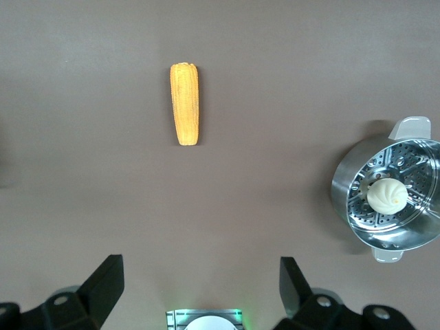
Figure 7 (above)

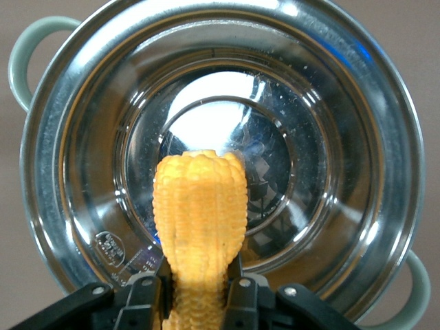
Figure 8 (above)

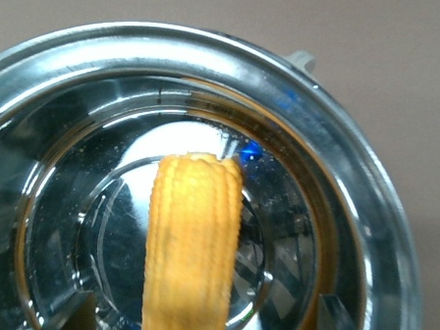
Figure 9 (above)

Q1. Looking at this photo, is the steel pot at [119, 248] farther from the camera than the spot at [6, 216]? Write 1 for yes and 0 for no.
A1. 1

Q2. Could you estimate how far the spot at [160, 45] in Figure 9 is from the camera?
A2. 6.1 inches

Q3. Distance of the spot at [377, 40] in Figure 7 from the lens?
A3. 20.0 inches

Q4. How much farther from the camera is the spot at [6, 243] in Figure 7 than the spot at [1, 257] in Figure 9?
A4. 15.9 inches

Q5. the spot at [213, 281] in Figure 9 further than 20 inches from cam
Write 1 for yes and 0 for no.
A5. 0

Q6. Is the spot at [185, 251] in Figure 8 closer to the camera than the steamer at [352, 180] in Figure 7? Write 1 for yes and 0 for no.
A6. 1

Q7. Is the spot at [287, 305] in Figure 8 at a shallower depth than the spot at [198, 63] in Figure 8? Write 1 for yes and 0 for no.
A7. 1

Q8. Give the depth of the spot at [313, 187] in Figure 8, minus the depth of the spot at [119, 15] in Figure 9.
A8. -2.5 inches

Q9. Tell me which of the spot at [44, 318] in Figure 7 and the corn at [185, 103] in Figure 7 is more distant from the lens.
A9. The corn at [185, 103] in Figure 7

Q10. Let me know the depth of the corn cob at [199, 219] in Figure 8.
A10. 4.8 inches

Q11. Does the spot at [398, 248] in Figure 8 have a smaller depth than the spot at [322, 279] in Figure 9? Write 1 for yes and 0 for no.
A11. 1

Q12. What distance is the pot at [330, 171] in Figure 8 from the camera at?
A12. 8.8 inches

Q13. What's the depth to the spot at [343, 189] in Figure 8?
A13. 8.3 inches

